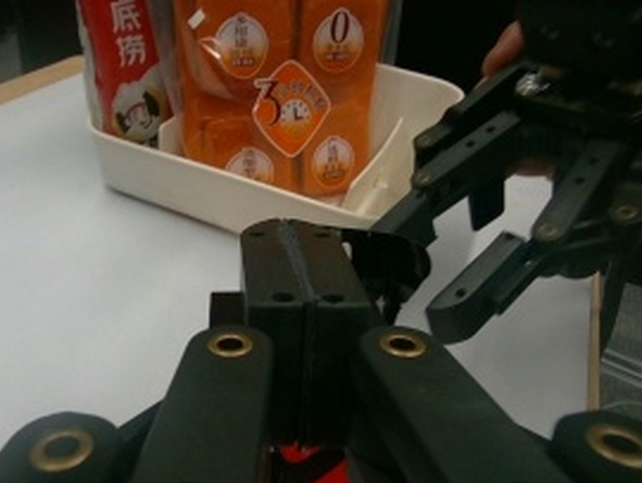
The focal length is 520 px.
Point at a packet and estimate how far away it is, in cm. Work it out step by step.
Location: (127, 96)
Edges: (87, 77), (158, 68)
Size in pixels = √((158 - 87)² + (77 - 68)²) = 72 px
Actual size ≈ 4.5 cm
Depth = focal length · actual size / size in pixels = 520 · 4.5 / 72 = 32.5 cm
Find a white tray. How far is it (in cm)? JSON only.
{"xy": [148, 172], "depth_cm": 34.6}
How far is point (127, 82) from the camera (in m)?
0.330
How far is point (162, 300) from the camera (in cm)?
30.6
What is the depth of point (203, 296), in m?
0.313
